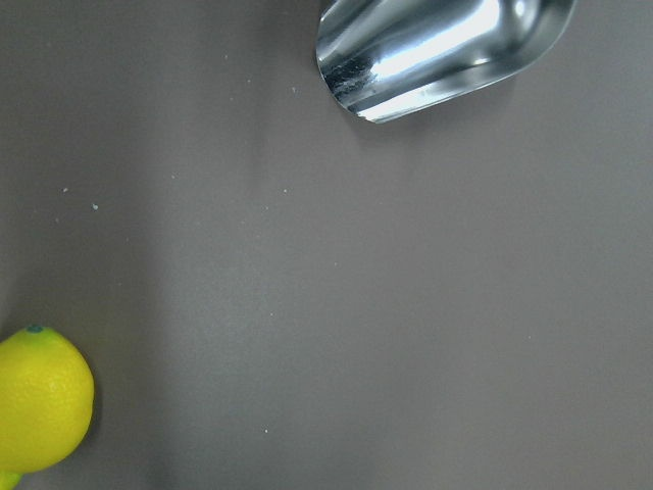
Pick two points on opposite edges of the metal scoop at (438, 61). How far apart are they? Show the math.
True size ≈ 12.8 cm
Edges: (317, 61), (534, 61)
Size in the image = 534 - 317 = 217 px
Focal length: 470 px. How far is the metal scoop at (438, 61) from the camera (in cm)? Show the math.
Depth = focal length × true size / size in the image = 470 × 12.8 / 217 = 27.7 cm
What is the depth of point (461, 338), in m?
0.356
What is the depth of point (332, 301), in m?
0.332
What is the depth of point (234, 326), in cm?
32.7
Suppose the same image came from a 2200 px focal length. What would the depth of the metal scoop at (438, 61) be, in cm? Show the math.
Depth = focal length × true size / size in the image = 2200 × 12.8 / 217 = 129.8 cm
